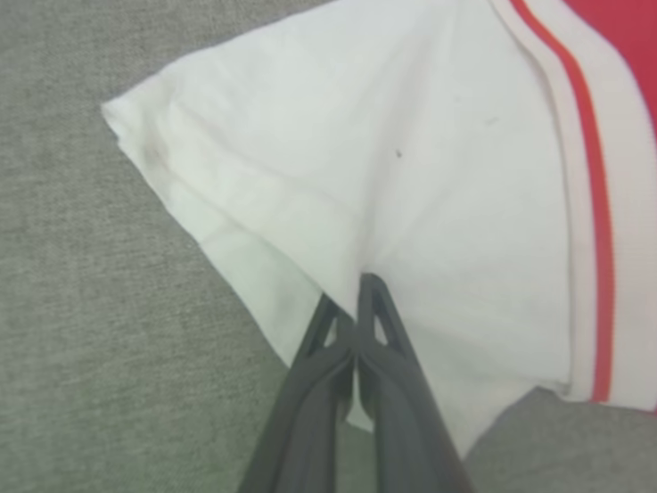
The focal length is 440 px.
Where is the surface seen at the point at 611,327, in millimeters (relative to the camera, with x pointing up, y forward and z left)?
(-22, 111, -77)

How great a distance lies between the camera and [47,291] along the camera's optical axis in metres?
0.12

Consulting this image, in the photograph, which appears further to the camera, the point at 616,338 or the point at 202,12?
the point at 202,12

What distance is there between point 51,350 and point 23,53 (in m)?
0.09

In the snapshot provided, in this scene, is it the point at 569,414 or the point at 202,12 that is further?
the point at 202,12

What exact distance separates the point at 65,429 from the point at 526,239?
127 mm

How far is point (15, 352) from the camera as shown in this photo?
4.45 inches

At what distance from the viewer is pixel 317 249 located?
0.370ft

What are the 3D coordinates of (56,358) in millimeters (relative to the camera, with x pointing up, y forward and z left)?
(-28, 112, 67)

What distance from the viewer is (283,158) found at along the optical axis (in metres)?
0.12

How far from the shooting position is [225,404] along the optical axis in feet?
0.36

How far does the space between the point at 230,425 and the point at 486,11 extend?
14.2 centimetres

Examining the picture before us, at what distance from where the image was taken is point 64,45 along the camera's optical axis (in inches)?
5.35

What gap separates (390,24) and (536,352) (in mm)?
105

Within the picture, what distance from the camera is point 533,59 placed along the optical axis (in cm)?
12.9

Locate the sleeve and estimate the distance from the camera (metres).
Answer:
[374,153], 0.121 metres

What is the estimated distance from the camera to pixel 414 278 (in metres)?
0.11
